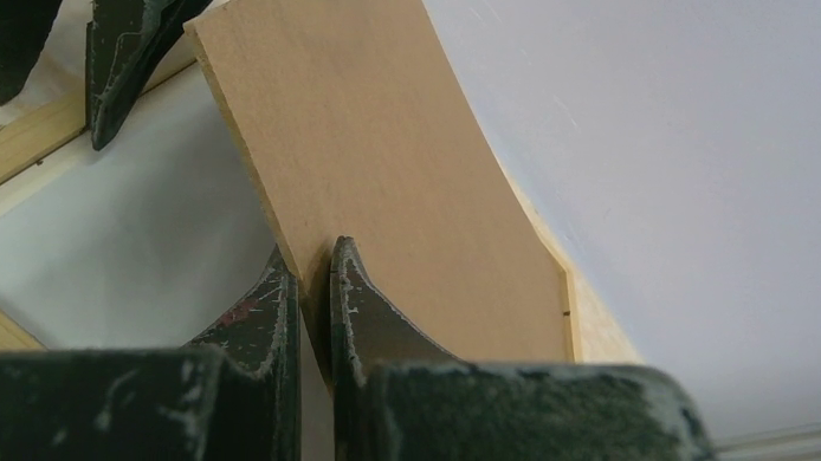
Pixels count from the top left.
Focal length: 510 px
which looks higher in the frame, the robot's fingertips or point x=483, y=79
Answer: Point x=483, y=79
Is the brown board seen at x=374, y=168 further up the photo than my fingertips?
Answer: Yes
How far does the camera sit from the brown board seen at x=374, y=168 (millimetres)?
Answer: 196 mm
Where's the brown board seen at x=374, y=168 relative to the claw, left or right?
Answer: Right
